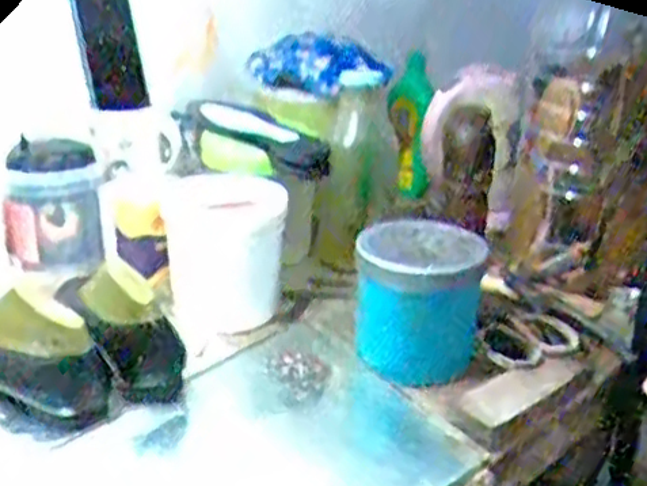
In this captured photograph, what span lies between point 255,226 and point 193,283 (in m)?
0.094

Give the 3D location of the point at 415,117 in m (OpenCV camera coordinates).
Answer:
(0.135, -0.184, 1.223)

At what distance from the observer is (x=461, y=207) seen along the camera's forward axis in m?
1.110

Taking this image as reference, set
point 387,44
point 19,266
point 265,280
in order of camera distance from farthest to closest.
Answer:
point 387,44, point 19,266, point 265,280

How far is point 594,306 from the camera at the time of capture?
0.932 meters

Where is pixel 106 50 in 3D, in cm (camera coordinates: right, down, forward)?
(-27.6, -24.4, 106.8)

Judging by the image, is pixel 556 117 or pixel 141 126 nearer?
pixel 556 117

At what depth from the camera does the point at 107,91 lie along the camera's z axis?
3.529 ft

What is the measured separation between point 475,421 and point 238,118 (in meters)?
0.483

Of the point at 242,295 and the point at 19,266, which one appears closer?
the point at 242,295

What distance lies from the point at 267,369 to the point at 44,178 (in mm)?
386

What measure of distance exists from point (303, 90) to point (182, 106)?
159 millimetres

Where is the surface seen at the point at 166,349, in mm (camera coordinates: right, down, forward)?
(-140, 95, 739)

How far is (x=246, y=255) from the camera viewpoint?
88.2cm

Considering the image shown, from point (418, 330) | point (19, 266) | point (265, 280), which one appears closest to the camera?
point (418, 330)

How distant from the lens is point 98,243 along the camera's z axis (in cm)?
101.1

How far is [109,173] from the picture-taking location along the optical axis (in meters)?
1.041

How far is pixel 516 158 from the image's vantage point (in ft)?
3.476

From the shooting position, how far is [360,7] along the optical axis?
1260 millimetres

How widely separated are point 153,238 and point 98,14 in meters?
0.313

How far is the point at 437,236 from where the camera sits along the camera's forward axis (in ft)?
2.677

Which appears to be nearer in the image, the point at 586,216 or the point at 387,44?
the point at 586,216

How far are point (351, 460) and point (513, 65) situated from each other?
0.575 metres
